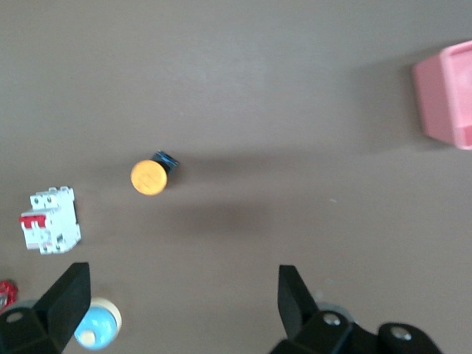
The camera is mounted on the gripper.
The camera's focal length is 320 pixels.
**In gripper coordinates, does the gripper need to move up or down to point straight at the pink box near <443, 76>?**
It's up.

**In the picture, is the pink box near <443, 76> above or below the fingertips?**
The pink box near <443, 76> appears above the fingertips in the picture.

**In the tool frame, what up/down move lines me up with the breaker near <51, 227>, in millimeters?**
Go 53 mm down.

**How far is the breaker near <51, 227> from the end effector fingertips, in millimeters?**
approx 290 mm

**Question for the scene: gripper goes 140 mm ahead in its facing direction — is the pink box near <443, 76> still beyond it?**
Yes

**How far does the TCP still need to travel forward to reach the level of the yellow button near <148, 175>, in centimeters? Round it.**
Still 19 cm.

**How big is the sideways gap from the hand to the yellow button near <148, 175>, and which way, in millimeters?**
I'd say 53 mm left.

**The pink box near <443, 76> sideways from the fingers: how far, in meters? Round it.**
Close to 0.26 m right.

